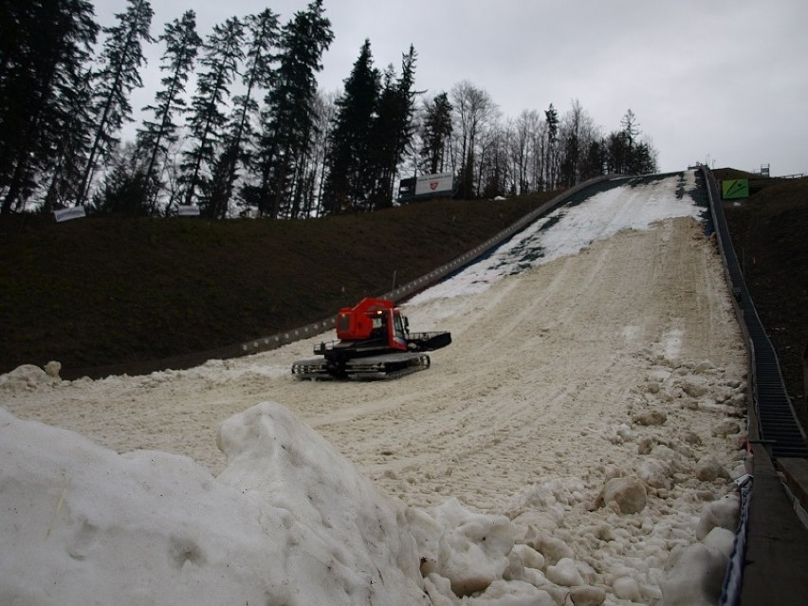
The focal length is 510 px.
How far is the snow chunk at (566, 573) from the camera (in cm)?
327.9
